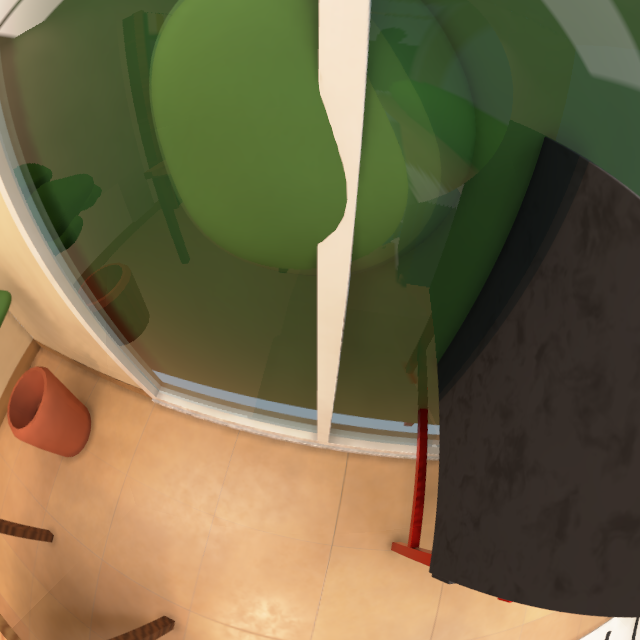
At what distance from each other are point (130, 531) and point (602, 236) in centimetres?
151.3

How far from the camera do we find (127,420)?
3.303 feet

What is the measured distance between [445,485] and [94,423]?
1493 millimetres

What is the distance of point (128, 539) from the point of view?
0.655 meters

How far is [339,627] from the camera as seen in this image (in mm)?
511

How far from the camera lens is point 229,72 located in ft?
0.508

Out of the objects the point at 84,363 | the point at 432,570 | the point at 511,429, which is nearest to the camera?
the point at 511,429

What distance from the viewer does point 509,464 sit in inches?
10.42

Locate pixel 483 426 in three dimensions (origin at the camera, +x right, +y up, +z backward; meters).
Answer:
(0.265, -0.173, -0.364)

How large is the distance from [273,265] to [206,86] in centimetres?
24.4

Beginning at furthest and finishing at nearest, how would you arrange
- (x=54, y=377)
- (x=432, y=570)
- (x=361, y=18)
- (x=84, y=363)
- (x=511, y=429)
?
1. (x=84, y=363)
2. (x=54, y=377)
3. (x=432, y=570)
4. (x=511, y=429)
5. (x=361, y=18)

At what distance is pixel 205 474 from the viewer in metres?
0.897

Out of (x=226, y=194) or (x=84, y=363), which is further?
(x=84, y=363)

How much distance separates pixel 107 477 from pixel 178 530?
0.429 metres

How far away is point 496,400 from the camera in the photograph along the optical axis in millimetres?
345

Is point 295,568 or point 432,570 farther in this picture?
point 295,568

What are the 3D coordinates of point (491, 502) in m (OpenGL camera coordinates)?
(0.242, -0.258, -0.271)

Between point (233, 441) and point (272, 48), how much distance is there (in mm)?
1159

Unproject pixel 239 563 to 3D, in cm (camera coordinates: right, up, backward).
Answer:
(-29.0, -87.9, -67.6)

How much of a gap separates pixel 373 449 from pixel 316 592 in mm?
605

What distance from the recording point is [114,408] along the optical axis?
1.036m

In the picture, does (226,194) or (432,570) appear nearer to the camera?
(226,194)

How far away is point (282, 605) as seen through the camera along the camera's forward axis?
0.573 metres
